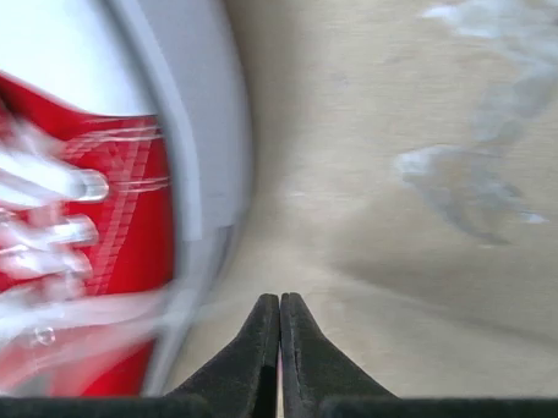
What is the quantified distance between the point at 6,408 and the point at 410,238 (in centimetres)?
12.2

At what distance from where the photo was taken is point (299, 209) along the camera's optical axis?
159mm

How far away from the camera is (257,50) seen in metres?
0.147

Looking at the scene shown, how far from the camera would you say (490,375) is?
5.76 inches

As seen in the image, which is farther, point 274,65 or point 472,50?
point 274,65

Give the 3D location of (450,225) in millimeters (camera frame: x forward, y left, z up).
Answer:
(137, -44, -4)

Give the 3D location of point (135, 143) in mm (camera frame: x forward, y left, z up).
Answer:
(130, 35, 16)

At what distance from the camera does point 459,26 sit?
0.119 meters

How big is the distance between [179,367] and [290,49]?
5.41 inches

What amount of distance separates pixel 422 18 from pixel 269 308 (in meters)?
0.075

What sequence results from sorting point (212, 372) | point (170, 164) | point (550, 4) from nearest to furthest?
point (212, 372) < point (550, 4) < point (170, 164)

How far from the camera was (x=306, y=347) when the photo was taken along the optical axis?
9.9cm

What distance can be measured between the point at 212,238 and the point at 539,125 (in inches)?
3.51

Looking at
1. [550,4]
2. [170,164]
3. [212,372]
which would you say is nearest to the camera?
[212,372]

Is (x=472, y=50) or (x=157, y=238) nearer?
(x=472, y=50)

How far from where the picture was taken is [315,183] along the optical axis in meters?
0.153

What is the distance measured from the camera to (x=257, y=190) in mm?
164

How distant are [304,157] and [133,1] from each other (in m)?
0.059

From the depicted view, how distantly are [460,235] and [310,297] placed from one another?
54 millimetres

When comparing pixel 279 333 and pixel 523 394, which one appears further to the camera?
pixel 523 394

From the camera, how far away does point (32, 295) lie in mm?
172

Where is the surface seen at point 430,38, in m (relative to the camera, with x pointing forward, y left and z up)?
(0.123, -0.034, 0.039)

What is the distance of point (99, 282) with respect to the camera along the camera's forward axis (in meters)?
0.152
